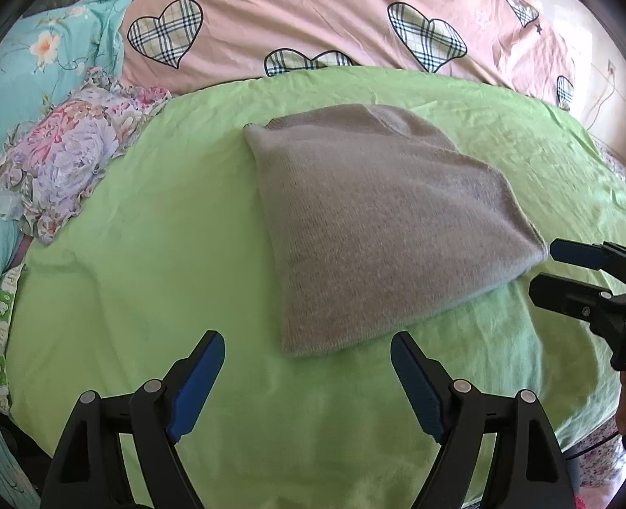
[INFO] the spot at pixel (367, 330) depth value: 0.141 m
[INFO] camera proximity the grey knitted garment at pixel (379, 220) vs the green sheet at pixel (148, 245): the grey knitted garment
[INFO] the spot at pixel (329, 165) depth: 0.196 m
[INFO] the spot at pixel (329, 165) / the green sheet at pixel (148, 245) distance: 0.196 m
[INFO] the spot at pixel (437, 207) depth value: 0.168 m
[INFO] camera range to the spot at pixel (480, 332): 0.155 m
[INFO] the spot at pixel (298, 284) camera depth: 0.150 m
[INFO] distance from camera to the spot at pixel (353, 284): 0.145 m
